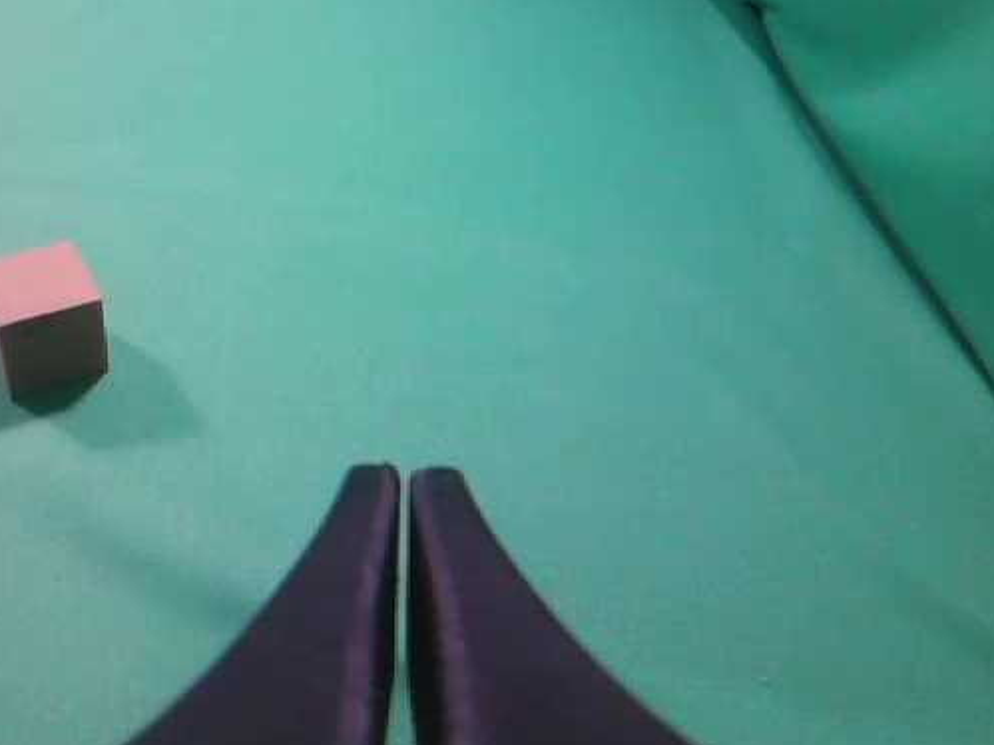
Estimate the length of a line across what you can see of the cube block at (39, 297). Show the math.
True size: about 4.2 cm
Edge pixels: (28, 250), (61, 383)
Size in the image = sqrt((61 - 28)^2 + (383 - 250)^2) = 137 px
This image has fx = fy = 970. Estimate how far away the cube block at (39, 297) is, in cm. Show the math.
Distance = focal length * true size / size in the image = 970 * 4.2 / 137 = 29.7 cm
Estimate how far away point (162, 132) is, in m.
0.416
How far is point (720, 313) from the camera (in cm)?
35.2
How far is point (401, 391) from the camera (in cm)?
31.0
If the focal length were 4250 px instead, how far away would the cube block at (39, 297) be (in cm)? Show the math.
Distance = focal length * true size / size in the image = 4250 * 4.2 / 137 = 130.3 cm
